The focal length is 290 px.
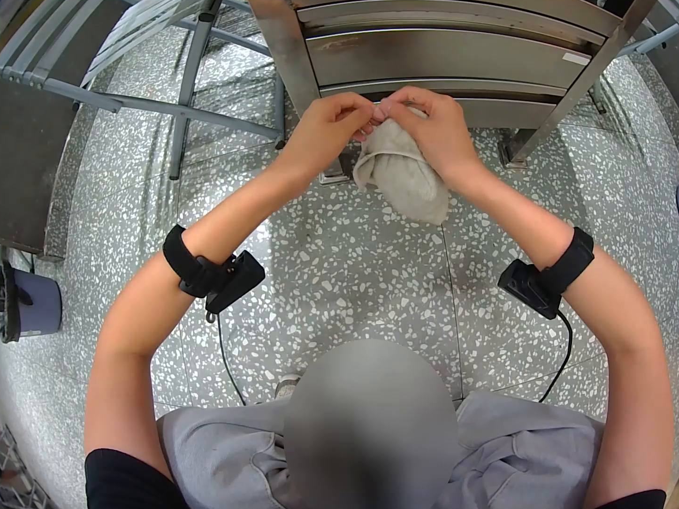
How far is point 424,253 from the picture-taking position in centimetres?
54.1

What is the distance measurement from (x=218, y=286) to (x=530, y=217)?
10.87 inches

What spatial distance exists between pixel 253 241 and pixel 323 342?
0.25m

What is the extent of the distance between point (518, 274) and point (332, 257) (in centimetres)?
37.4

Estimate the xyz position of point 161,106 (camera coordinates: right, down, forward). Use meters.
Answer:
(-0.365, -0.293, 0.444)

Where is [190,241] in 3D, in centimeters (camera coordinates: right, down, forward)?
(-12.1, -1.0, 21.3)

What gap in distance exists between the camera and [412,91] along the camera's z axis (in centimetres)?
23.6

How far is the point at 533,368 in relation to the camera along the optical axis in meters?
0.47

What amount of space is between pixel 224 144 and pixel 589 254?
0.74 m

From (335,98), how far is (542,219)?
0.685 ft

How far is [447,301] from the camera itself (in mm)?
522

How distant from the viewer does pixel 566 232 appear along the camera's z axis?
0.18 m

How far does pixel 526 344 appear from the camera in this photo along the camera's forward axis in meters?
0.48

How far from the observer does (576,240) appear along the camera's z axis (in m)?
0.17

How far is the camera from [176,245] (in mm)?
210

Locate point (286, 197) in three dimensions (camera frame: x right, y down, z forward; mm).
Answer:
(-44, -47, 232)

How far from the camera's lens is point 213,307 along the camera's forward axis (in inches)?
10.76

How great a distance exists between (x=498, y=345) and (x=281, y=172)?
51.5 centimetres
